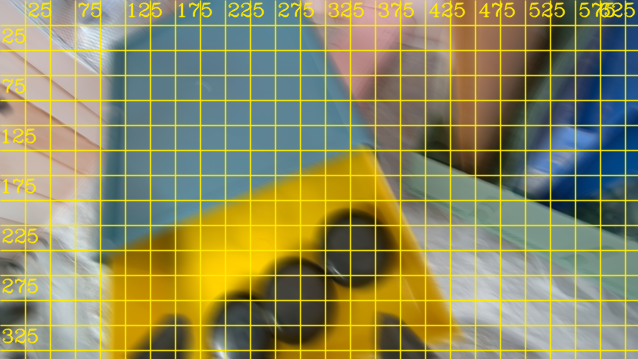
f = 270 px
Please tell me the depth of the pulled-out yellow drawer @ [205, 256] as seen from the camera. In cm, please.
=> From the lens, the pulled-out yellow drawer @ [205, 256] is about 21.7 cm away.
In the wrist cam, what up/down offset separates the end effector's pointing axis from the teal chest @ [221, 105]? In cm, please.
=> The gripper's vertical error to the teal chest @ [221, 105], expressed in its own frame, is 4.4 cm up.
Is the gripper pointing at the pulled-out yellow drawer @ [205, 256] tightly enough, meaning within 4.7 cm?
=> No
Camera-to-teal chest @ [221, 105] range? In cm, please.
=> Relative to the camera, the teal chest @ [221, 105] sits at a depth of 19.2 cm.
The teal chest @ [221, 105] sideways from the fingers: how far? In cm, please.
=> The left-right offset of the teal chest @ [221, 105] with respect to the end effector is 4.6 cm to the left.
